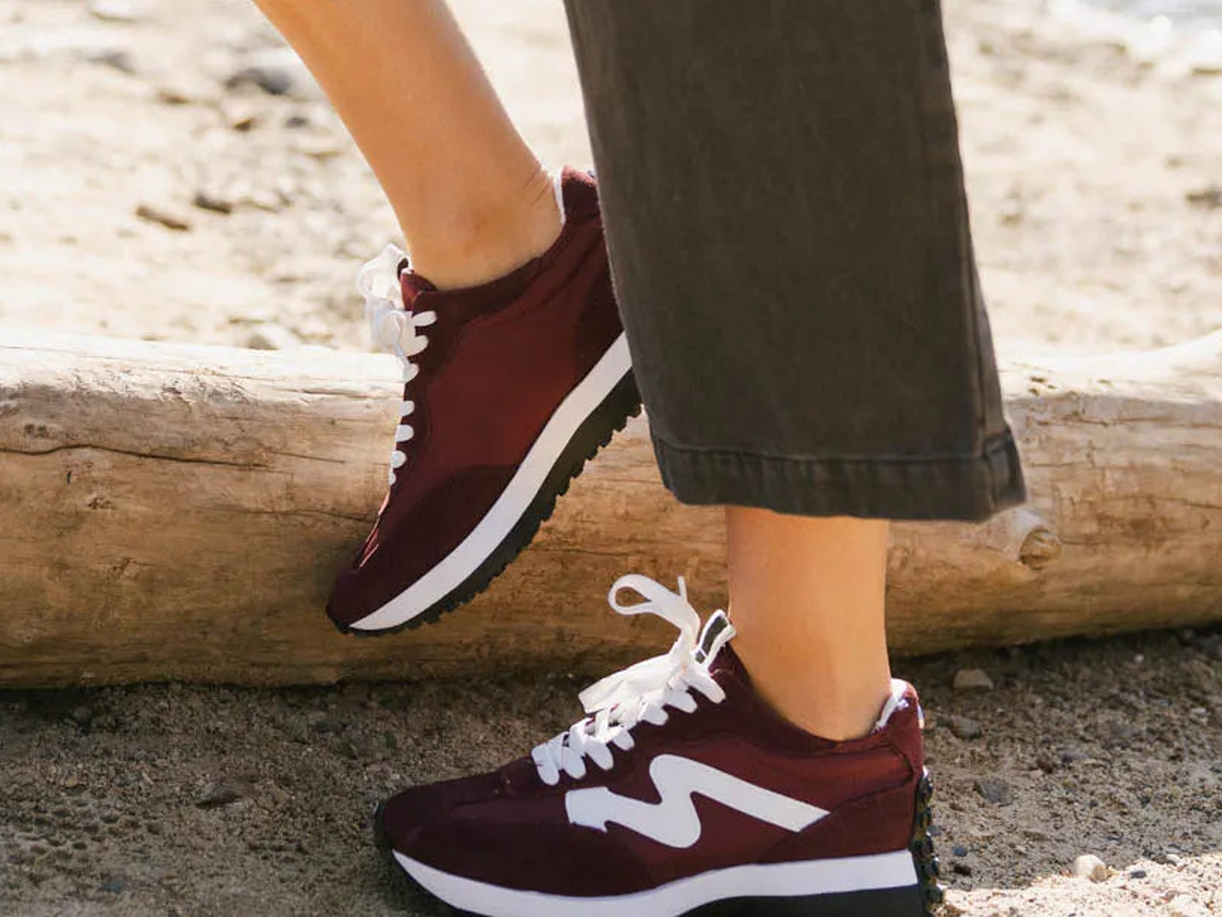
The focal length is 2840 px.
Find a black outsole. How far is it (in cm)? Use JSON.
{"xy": [738, 911], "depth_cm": 138.9}
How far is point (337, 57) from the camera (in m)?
1.379
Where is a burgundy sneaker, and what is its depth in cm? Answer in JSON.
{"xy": [681, 814], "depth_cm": 137.7}
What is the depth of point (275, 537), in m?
1.559
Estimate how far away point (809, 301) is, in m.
1.218
